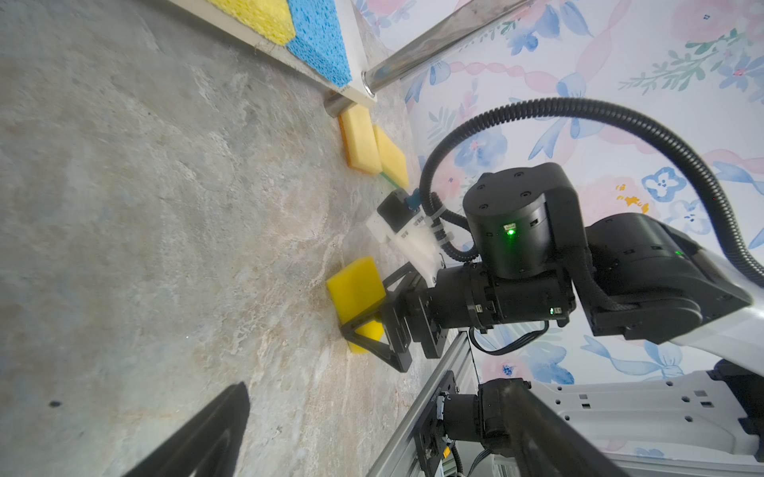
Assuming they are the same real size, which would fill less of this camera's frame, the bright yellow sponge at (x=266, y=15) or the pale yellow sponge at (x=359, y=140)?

the pale yellow sponge

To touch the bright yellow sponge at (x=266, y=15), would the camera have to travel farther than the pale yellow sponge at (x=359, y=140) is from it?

no

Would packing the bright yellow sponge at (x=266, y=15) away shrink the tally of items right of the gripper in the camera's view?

no

